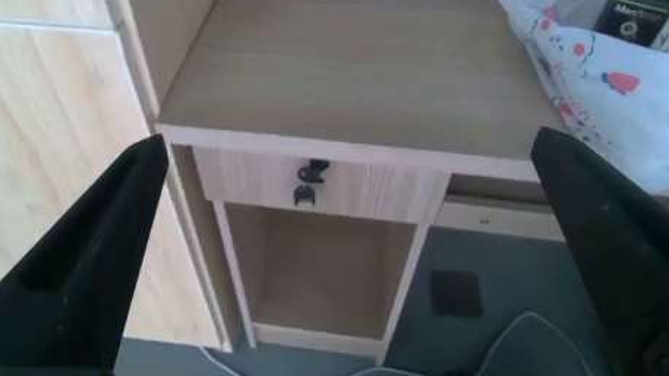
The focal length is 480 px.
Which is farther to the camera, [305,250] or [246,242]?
[305,250]

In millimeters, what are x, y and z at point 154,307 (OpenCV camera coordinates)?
(-318, 212, 829)

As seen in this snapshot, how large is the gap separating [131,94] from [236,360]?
0.725 m

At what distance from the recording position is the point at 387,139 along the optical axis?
1.581 feet

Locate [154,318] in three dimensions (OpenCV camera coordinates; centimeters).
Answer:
(-33.1, 23.9, 86.4)

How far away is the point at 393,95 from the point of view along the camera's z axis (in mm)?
523

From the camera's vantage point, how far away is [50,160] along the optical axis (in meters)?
0.532

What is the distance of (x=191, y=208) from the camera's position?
610 mm

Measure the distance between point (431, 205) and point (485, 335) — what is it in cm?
62.4

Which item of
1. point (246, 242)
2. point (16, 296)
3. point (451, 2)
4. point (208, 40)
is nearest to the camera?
point (16, 296)

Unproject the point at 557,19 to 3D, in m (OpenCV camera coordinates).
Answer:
(0.284, -0.216, 0.621)

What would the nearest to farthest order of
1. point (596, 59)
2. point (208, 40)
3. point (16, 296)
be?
1. point (16, 296)
2. point (596, 59)
3. point (208, 40)

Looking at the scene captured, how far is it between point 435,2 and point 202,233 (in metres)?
0.452

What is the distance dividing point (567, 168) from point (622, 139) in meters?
0.374

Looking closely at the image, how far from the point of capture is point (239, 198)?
575mm

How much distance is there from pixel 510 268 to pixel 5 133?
104.6cm

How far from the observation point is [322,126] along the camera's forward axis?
0.487m

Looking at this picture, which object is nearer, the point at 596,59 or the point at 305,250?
the point at 596,59

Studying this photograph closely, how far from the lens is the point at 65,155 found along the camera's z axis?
1.722 ft

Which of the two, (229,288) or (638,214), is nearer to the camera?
(638,214)

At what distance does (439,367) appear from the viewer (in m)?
1.026

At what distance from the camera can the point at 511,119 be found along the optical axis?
51.1 cm

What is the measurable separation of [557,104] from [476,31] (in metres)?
0.157
